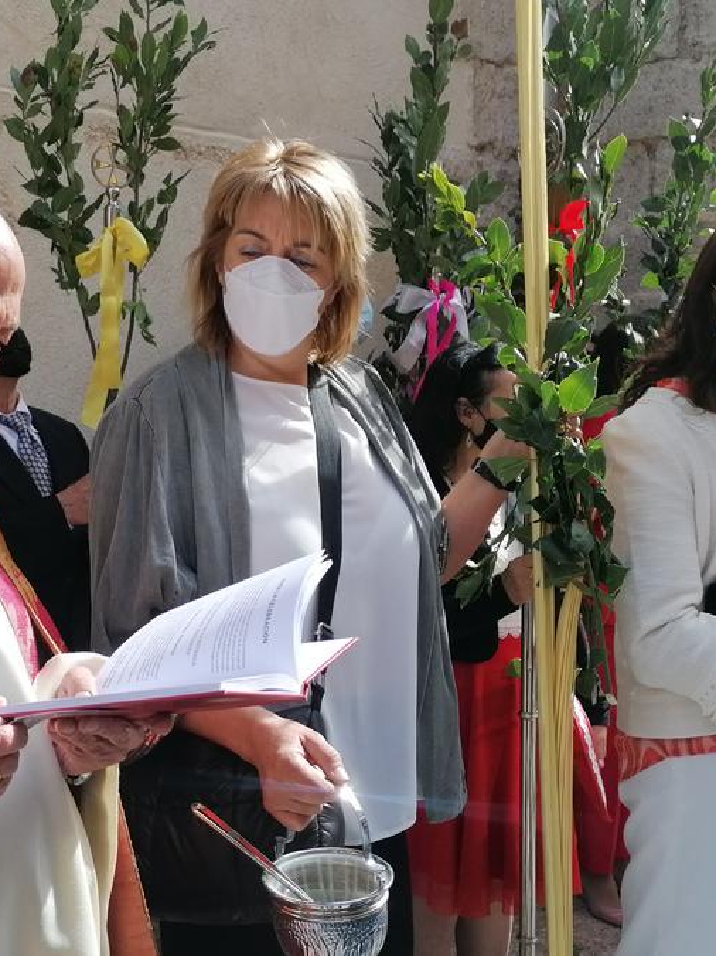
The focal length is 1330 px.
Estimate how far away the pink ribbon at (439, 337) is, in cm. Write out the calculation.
Edges: (434, 279), (418, 394)
Real span ≈ 30.1 cm
Span in the image = √((434 − 418)² + (394 − 279)²) = 116 px
Depth = focal length × real span ÷ span in the image = 1330 × 30.1 ÷ 116 = 345.1 cm
